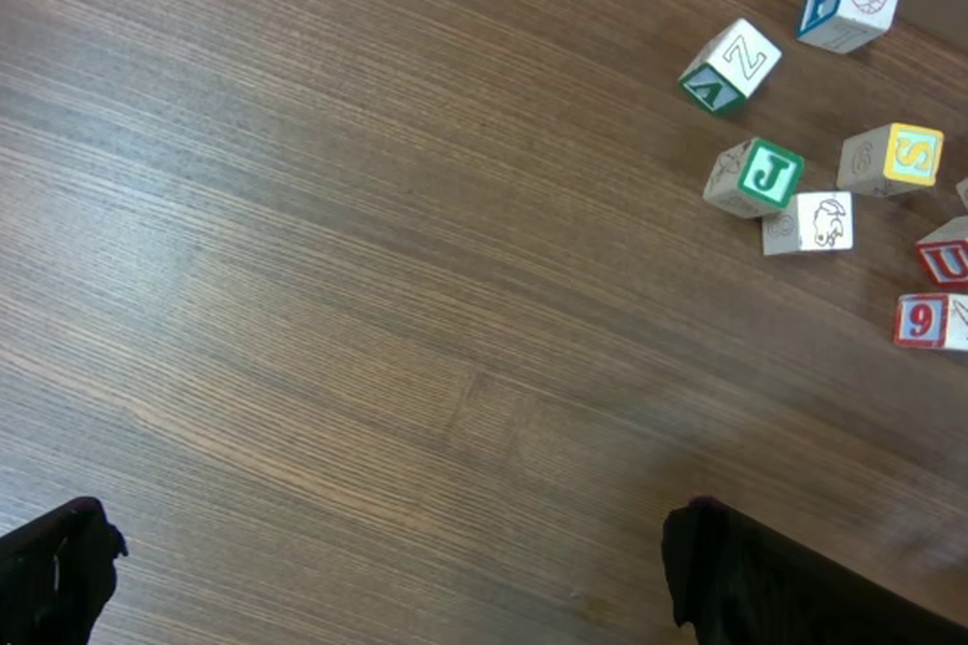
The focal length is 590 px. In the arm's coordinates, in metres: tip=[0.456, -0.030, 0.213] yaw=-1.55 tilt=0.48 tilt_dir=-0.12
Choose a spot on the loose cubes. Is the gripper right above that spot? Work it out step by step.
Loose cubes: at (759, 176)
Going straight down, the gripper lands at: (366, 389)
Offset right in the picture ≈ 0.203 m
Offset up in the picture ≈ 0.115 m
Picture right, in the arm's axes = (cos(yaw), sin(yaw)) = (cos(-1.55), sin(-1.55)) = (0.021, -1.000)
Picture up, in the arm's axes = (-sin(yaw), cos(yaw)) = (1.000, 0.021)
Move = offset right × picture right + offset up × picture up = 0.203 × (0.021, -1.000) + 0.115 × (1.000, 0.021) = (0.119, -0.201) m
New position = tip + move = (0.456, -0.030) + (0.119, -0.201) = (0.575, -0.231) m
Length of the move = √(0.119² + (-0.201)²) = 0.234 m
Lined up (within 0.02 m)? 0.234 ≥ 0.02, so no
